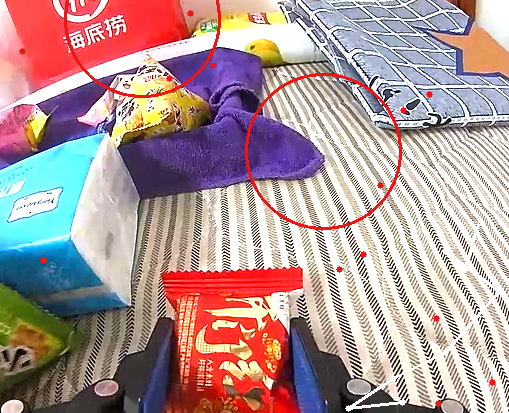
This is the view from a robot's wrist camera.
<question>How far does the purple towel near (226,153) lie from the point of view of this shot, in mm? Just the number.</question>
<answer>190</answer>
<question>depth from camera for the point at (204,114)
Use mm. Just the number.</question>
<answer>220</answer>
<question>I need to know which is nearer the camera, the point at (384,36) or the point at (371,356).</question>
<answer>point at (371,356)</answer>
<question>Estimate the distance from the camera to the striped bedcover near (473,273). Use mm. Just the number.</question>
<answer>133</answer>
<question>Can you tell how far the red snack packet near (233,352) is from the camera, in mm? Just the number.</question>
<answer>97</answer>
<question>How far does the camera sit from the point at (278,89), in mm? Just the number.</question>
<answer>314</answer>
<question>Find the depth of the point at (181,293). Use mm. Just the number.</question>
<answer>119</answer>
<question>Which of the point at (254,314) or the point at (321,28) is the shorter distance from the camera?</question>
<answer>point at (254,314)</answer>
